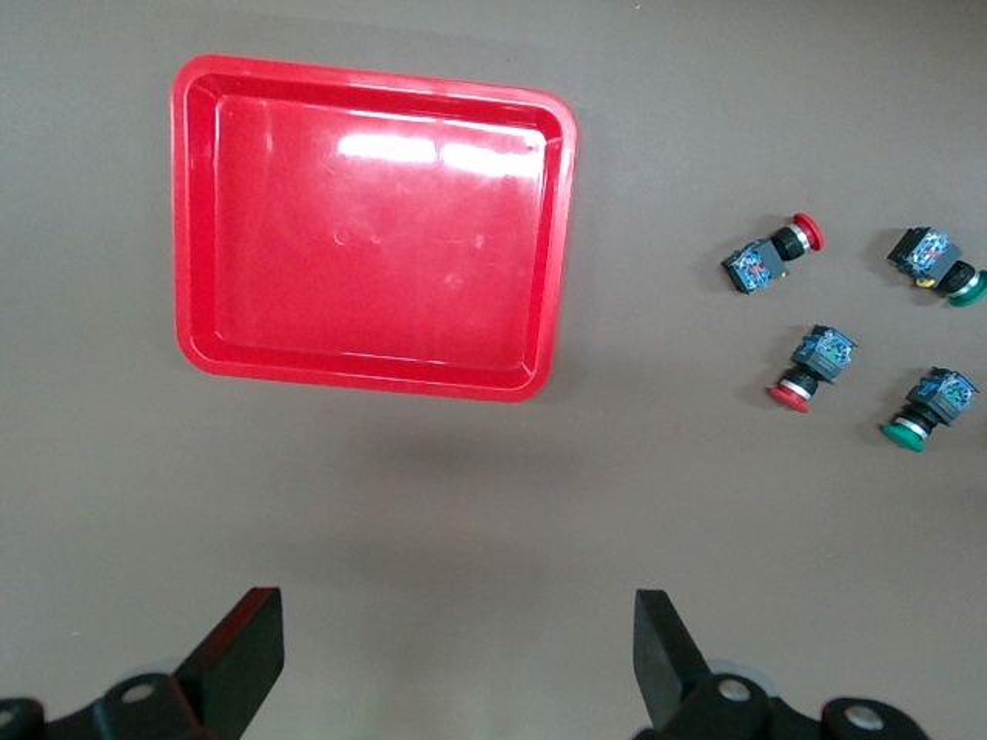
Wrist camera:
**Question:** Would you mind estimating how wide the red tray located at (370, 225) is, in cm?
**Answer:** 33.3 centimeters

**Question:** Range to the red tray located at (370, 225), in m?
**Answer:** 0.530 meters

